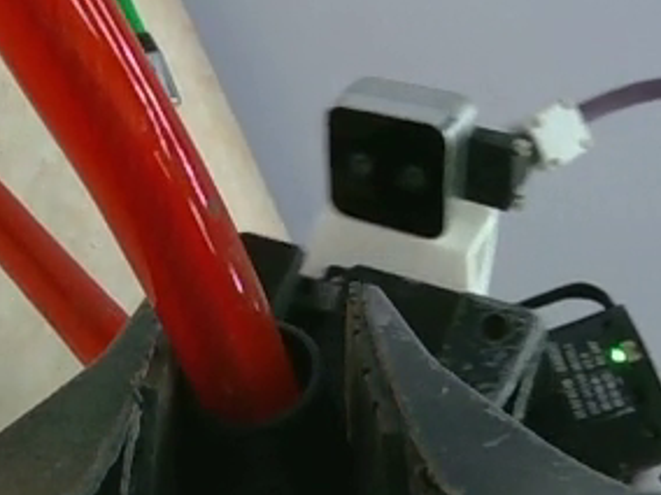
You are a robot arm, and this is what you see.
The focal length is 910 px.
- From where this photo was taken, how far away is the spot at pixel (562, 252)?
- About 81.4cm.
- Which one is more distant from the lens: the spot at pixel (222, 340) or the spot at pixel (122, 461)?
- The spot at pixel (222, 340).
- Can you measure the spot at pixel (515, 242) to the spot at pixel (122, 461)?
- About 76.3cm.
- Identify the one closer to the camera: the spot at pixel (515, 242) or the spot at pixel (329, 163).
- The spot at pixel (329, 163).
